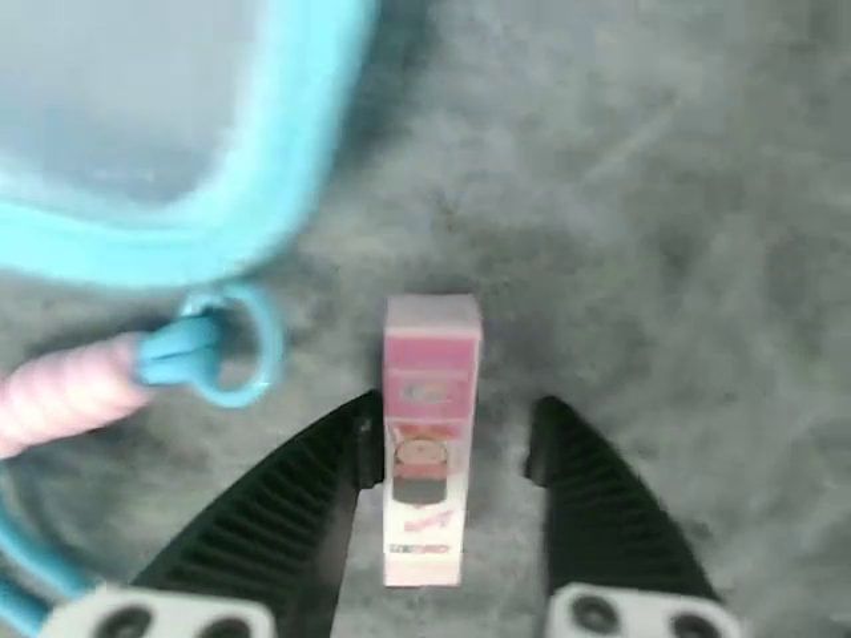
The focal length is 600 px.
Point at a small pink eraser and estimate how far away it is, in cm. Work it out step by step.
Position in the image: (428, 425)
Endpoints: (384, 441), (471, 441)
Apparent size = 471 - 384 = 87 px
True size ≈ 1.6 cm
Distance = focal length × true size / apparent size = 600 × 1.6 / 87 = 11.0 cm
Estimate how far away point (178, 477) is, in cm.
12.9
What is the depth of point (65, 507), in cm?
13.3
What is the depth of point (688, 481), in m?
0.125
